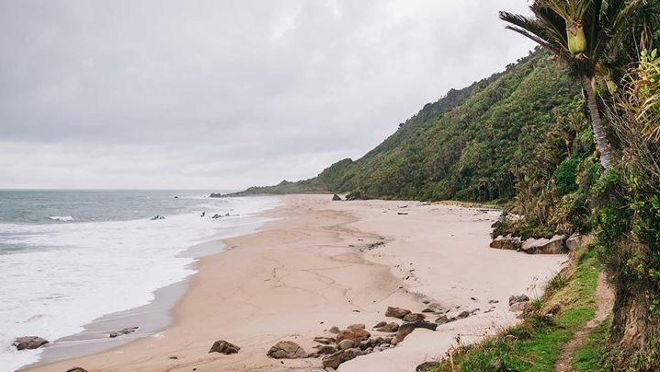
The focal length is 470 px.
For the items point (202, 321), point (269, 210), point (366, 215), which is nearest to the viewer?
point (202, 321)

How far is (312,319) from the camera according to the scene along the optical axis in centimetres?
1242

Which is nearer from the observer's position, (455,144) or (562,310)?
(562,310)

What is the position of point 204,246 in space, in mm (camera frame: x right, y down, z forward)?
(-7741, 3784, 28982)

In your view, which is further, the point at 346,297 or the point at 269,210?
the point at 269,210

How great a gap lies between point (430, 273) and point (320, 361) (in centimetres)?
814

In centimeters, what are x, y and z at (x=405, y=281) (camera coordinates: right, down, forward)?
(260, 327, 1570)

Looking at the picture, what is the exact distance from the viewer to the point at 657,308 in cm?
481

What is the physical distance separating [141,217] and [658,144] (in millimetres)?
62942

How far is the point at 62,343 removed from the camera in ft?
38.2

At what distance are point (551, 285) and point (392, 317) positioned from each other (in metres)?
4.00

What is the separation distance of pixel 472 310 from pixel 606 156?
238 inches

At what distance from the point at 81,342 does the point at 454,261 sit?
12.5 meters

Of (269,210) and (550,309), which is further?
(269,210)

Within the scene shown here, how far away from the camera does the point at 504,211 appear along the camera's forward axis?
2248 cm

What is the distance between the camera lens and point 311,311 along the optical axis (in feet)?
43.3

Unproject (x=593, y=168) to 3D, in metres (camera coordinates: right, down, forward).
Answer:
(5.10, -0.32, 8.91)

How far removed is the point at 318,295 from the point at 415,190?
61.0 meters

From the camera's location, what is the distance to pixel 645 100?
442 centimetres

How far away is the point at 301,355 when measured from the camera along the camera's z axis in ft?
31.4

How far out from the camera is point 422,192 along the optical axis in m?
70.3

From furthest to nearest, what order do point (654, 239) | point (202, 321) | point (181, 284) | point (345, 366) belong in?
point (181, 284), point (202, 321), point (345, 366), point (654, 239)

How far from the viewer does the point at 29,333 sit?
12.3 m
